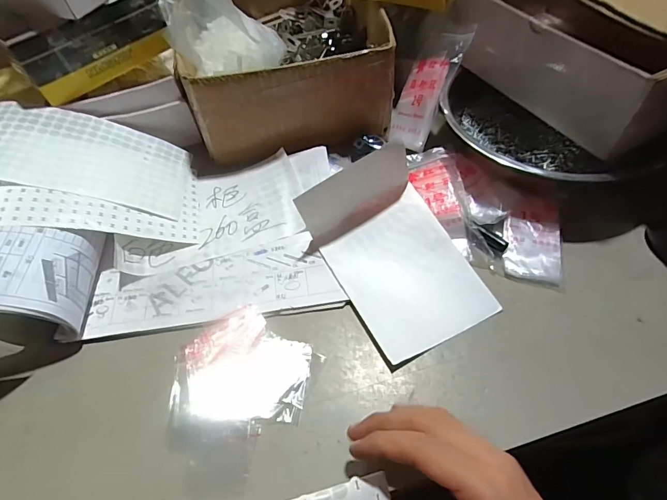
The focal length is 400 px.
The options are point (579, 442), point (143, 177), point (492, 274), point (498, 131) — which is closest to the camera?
point (492, 274)

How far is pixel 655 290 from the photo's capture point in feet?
1.268

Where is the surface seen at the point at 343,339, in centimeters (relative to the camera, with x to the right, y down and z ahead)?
(0.9, 8.4, 37.1)

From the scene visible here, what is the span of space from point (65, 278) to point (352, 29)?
0.537m

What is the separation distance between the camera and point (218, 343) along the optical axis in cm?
36.0

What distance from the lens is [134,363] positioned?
0.361m

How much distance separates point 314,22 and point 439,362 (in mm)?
573

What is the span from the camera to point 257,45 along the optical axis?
1.591 feet

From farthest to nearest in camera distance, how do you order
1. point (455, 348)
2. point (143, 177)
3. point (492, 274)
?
point (143, 177)
point (492, 274)
point (455, 348)

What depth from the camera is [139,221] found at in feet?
1.402

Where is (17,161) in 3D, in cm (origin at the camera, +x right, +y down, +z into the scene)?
(-32.4, -9.0, 40.9)

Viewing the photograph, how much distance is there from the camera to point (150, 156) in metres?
0.484

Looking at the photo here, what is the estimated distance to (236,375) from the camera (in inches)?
13.72

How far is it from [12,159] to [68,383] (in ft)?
0.778

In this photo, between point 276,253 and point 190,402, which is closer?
point 190,402

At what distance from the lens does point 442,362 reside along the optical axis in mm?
357

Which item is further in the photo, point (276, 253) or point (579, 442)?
point (579, 442)

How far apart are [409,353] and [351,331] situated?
0.057m

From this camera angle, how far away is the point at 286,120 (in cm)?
49.4

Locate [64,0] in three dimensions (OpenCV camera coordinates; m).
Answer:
(-0.277, -0.258, 0.411)

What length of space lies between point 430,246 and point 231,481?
0.279 m

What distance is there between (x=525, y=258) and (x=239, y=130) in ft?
1.181

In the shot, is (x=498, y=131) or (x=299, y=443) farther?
(x=498, y=131)
